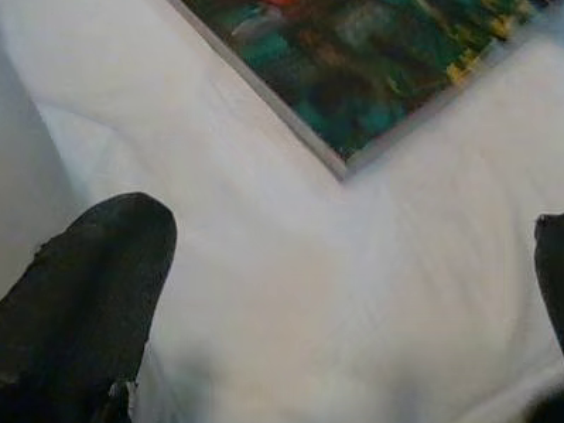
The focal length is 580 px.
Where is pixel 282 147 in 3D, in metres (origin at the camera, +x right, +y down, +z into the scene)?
(0.000, -0.028, 0.261)

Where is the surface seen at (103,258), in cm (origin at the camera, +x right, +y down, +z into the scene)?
(-2.4, 0.6, 7.8)

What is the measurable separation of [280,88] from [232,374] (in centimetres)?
12.8

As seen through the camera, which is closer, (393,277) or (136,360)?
(136,360)

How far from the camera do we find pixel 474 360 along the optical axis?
0.779 feet

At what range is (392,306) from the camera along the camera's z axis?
0.779 feet

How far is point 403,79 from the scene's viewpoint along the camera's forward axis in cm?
26.9

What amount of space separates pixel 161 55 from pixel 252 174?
81 millimetres

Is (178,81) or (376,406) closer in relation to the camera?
(376,406)

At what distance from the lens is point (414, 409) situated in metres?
0.23

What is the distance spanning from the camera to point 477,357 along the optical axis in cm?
23.8

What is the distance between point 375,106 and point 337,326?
101 millimetres

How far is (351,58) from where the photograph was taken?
10.78 inches

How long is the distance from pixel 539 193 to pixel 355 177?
0.266 ft

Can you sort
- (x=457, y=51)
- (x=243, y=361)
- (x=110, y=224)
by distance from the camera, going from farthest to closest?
(x=457, y=51), (x=243, y=361), (x=110, y=224)

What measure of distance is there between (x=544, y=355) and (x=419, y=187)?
8.8 cm

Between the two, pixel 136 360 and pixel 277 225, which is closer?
pixel 136 360

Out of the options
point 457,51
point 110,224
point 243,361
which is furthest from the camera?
point 457,51

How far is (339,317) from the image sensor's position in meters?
0.24

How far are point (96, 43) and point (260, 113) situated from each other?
0.09m

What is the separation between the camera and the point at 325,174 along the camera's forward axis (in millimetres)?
256

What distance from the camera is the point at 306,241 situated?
0.24m

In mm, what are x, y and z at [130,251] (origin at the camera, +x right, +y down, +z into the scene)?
(-22, 6, 85)
